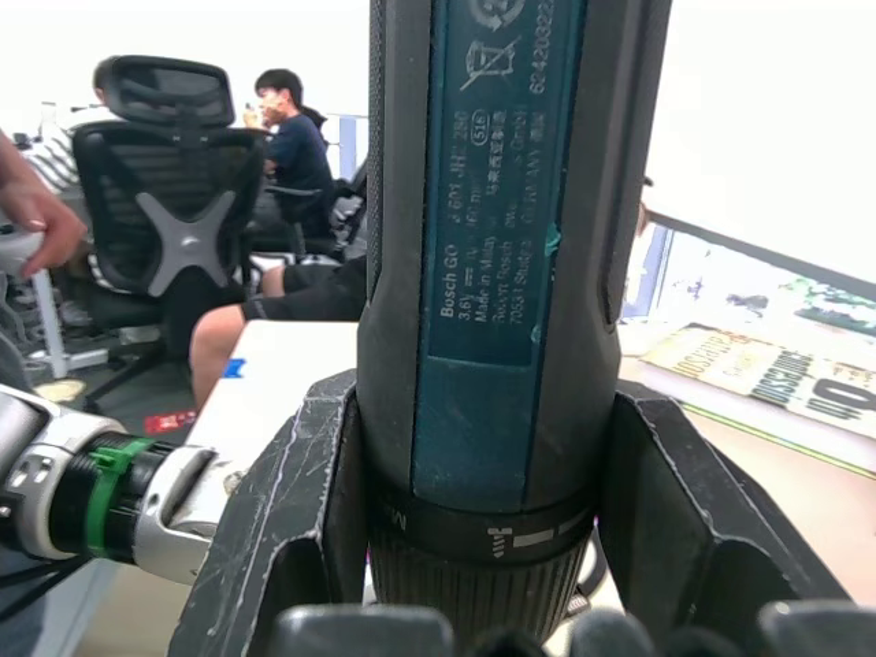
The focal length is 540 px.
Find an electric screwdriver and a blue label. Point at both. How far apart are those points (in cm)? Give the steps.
Electric screwdriver: pixel (512, 103), depth: about 5.8 cm
Blue label: pixel (507, 55), depth: about 5.7 cm
Gap across the image: about 0.5 cm
Depth gap = 5.8 - 5.7 = 0.1 cm
Straight-line distance = sqrt(gap across the image^2 + depth gap^2) = sqrt(0.5^2 + 0.1^2) = 0.5 cm
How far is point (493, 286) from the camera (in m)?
0.063
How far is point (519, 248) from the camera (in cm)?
6.1
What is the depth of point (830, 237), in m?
0.885
